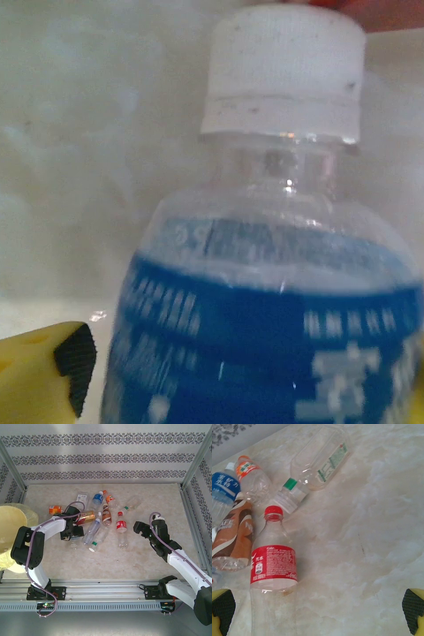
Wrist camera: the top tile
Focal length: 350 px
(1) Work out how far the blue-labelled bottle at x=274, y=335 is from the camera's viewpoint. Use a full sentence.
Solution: The depth of the blue-labelled bottle at x=274, y=335 is 5.5 centimetres.
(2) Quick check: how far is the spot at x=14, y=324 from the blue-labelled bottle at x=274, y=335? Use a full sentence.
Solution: A string stretched from the spot at x=14, y=324 to the blue-labelled bottle at x=274, y=335 would measure 9.3 centimetres.
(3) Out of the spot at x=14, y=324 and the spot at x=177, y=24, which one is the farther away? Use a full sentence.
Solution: Ranking the spot at x=14, y=324 and the spot at x=177, y=24 by depth, the farther comes out as the spot at x=14, y=324.
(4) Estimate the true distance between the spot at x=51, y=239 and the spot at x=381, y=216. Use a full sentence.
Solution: The spot at x=51, y=239 and the spot at x=381, y=216 are 9.8 centimetres apart.
